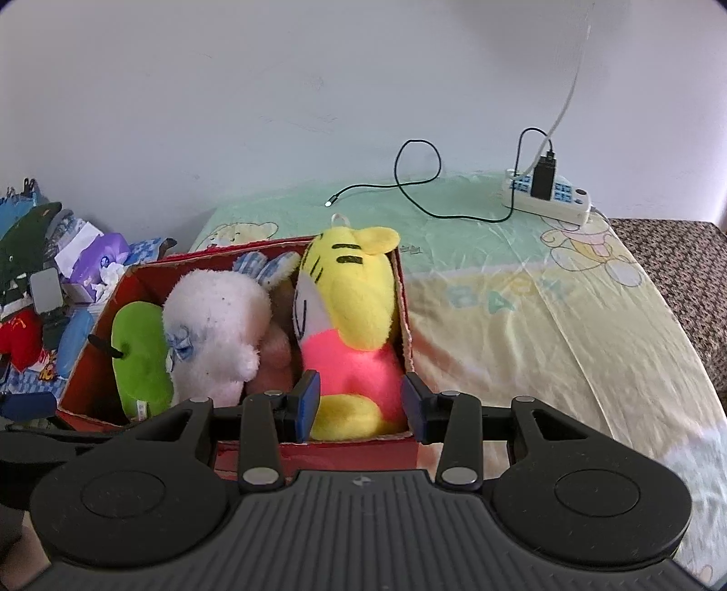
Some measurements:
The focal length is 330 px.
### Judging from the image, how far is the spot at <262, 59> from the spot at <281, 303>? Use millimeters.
About 492 mm, straight-line.

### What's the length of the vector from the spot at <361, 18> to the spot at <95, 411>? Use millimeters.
About 668 mm.

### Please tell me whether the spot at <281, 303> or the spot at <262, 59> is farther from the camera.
The spot at <262, 59> is more distant.

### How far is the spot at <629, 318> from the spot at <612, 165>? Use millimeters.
About 504 mm apart.

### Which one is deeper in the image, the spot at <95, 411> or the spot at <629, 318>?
The spot at <629, 318> is the more distant one.

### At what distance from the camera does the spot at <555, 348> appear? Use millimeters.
Maybe 342 mm.

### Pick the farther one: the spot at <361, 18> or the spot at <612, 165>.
The spot at <612, 165> is further.

